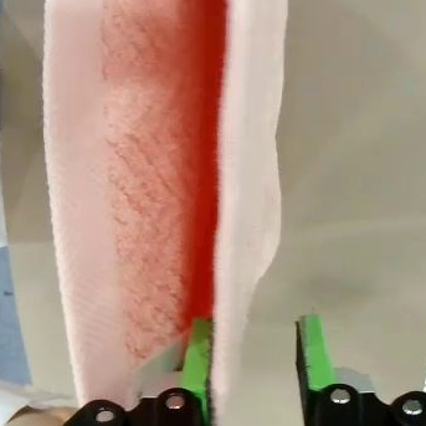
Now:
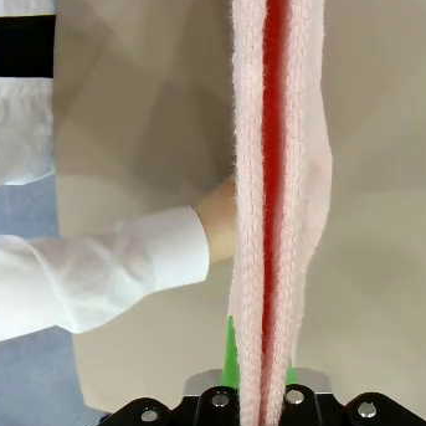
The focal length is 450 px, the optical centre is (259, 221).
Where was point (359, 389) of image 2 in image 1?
hidden
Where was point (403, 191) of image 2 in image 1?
[352, 211]
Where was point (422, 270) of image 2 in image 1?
[378, 290]
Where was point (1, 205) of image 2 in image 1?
out of view
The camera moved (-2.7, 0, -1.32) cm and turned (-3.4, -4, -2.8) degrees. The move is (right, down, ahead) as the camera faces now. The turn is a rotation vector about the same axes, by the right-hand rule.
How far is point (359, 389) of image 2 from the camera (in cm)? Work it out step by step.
Match in image 1: hidden, so can't triangulate
Estimated depth ~ 61.8 cm
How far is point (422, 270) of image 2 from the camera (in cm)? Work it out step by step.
Match in image 1: (378, 290)
Lens distortion: too large to triangulate
Estimated depth ~ 55.7 cm
